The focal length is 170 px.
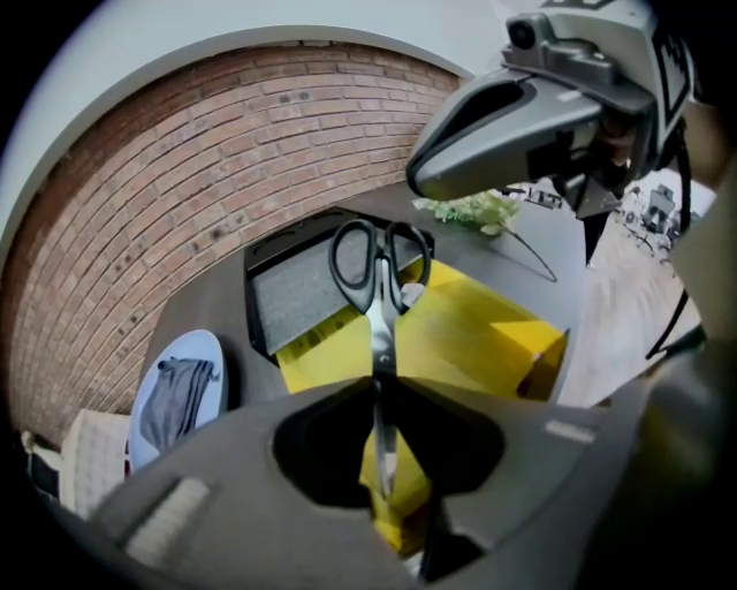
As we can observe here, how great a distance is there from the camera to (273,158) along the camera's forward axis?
1.503 feet

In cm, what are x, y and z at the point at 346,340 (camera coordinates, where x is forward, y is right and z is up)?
(19.1, -3.4, -5.5)

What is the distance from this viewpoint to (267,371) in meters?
0.178

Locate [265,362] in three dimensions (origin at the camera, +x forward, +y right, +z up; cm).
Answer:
(18.8, -13.9, -8.8)

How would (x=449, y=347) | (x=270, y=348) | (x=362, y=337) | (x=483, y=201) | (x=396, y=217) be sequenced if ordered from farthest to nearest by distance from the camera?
(x=396, y=217), (x=483, y=201), (x=362, y=337), (x=449, y=347), (x=270, y=348)

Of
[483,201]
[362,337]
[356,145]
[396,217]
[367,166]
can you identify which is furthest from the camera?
[367,166]

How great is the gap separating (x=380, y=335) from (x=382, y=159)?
887 mm

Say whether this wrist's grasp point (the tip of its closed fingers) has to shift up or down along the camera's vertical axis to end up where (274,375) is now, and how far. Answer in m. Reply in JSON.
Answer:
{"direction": "down", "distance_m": 0.043}

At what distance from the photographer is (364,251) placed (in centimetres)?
21.1

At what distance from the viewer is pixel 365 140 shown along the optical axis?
0.607 metres

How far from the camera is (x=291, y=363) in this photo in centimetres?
15.7

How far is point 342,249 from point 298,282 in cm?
7.5

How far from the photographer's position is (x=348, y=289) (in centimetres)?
10.8

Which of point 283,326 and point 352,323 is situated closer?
point 283,326

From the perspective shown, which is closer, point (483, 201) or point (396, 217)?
point (483, 201)

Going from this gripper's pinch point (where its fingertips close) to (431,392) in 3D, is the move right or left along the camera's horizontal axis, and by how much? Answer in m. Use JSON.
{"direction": "right", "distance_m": 0.019}

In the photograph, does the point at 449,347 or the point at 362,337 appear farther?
the point at 362,337

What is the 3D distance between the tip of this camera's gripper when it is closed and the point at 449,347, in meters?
0.087

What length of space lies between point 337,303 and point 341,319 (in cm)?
6.4

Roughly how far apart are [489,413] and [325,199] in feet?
2.550

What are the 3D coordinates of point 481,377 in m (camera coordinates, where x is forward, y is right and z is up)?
(0.137, 0.098, -0.079)

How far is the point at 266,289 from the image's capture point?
190 millimetres

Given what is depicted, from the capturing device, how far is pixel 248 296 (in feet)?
0.534

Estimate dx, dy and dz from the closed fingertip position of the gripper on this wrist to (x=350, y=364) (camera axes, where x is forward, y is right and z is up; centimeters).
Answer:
(5.9, -3.4, -2.1)

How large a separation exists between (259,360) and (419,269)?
24.2cm

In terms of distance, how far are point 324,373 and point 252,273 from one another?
0.169m

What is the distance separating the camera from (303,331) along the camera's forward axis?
0.449 feet
